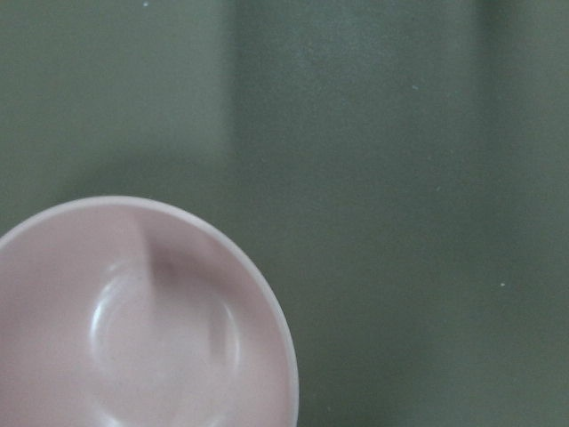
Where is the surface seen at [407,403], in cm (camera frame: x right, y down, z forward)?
(5.7, 9.0, 19.3)

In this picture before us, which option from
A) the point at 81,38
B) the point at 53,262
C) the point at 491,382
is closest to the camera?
the point at 53,262

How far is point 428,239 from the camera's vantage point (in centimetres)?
19.6

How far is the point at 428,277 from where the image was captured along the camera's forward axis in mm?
195

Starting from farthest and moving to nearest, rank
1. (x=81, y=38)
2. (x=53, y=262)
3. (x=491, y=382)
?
1. (x=81, y=38)
2. (x=491, y=382)
3. (x=53, y=262)

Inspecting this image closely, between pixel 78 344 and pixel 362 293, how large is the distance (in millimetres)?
133

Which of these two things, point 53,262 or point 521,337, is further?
point 521,337

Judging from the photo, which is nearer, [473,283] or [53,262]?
[53,262]

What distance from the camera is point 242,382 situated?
18.6 cm

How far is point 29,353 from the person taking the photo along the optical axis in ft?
0.564

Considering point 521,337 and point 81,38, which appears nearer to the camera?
point 521,337

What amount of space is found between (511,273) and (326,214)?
9.1cm

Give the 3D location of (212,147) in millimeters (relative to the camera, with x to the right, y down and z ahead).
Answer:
(-37, -32, 205)

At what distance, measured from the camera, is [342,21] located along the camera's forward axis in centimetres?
20.4

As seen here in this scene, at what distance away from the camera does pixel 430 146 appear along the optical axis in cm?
19.8

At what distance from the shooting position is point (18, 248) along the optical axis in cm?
15.1

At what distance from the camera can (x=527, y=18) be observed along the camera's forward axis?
19.8cm

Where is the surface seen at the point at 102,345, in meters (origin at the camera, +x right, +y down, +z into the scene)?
(-0.085, 0.062, 0.191)

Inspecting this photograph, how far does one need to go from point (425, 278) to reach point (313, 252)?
0.178 ft

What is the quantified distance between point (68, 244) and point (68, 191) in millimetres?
55

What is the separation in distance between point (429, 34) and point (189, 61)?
119mm

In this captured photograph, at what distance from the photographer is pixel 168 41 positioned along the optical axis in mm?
209

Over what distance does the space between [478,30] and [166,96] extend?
0.157 meters
